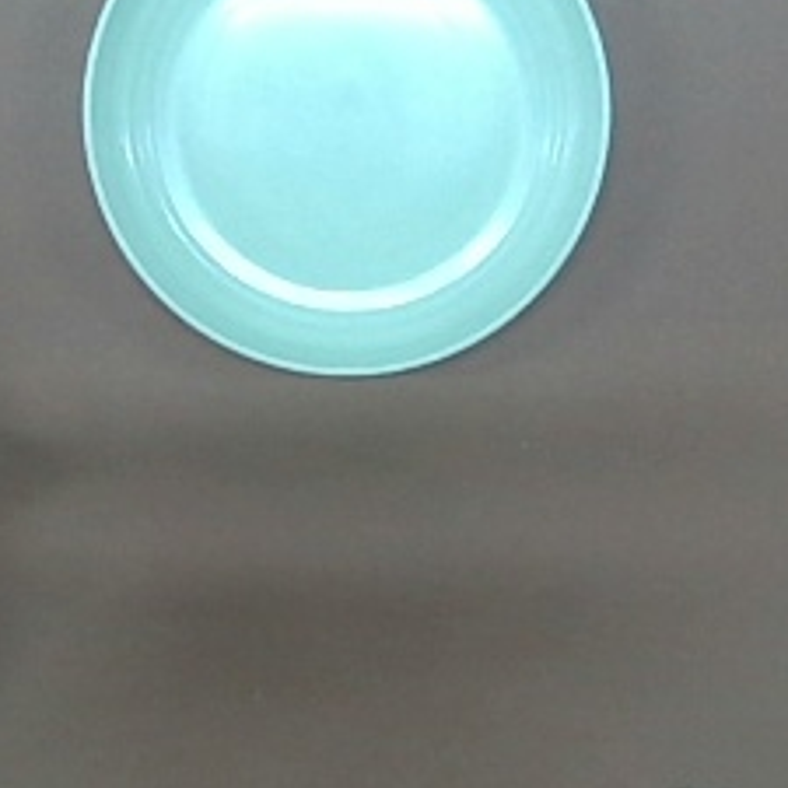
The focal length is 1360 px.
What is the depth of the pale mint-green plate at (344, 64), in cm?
51.1
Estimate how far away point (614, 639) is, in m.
0.558
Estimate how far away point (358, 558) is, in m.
0.556
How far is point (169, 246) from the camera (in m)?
0.524
